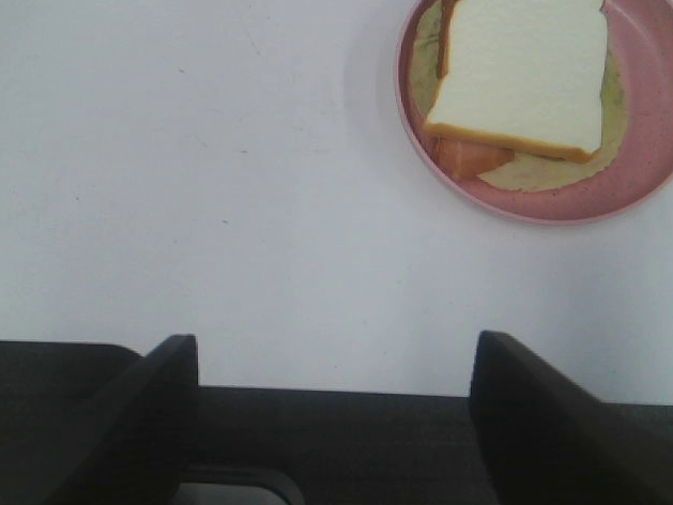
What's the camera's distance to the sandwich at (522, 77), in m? The depth is 0.338 m.
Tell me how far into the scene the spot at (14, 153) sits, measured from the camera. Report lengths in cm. It's 39.1 cm away.
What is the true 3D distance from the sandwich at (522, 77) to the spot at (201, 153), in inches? About 8.9 in apart.
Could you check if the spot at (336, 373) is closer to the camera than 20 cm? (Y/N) N
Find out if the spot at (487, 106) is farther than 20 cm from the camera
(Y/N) Y
